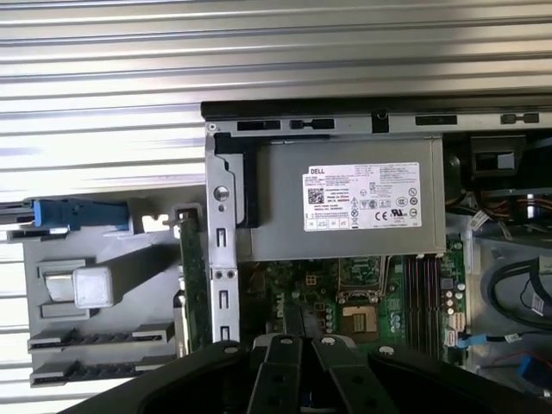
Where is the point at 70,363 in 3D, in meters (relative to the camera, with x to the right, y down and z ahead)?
(-0.224, 0.166, 0.366)

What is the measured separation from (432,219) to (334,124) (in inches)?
3.57

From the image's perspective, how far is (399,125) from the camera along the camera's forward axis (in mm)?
214

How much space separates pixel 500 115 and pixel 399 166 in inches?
2.76

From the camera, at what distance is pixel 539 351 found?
38.5 centimetres

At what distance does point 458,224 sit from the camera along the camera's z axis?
0.379 meters

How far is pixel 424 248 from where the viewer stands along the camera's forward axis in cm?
22.5

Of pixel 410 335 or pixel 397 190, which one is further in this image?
pixel 410 335

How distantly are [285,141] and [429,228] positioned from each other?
111 millimetres

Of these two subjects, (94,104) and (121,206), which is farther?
(94,104)

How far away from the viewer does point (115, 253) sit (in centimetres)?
36.9

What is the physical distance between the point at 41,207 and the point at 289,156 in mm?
161

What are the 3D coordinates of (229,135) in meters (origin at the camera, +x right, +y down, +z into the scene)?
(-0.029, -0.047, 0.211)

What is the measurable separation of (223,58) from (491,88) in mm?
300

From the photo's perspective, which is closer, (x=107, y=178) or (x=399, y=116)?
(x=399, y=116)

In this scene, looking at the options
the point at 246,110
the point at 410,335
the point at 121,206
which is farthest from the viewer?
the point at 410,335

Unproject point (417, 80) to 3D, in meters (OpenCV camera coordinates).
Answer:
(0.156, -0.145, 0.376)

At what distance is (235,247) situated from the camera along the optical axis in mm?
209

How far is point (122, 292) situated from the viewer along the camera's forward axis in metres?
0.251

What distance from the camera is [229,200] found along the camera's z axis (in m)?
0.208

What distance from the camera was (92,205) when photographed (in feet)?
0.903

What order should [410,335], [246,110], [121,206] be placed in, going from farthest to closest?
[410,335] → [121,206] → [246,110]

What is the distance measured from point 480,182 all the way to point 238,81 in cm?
26.9
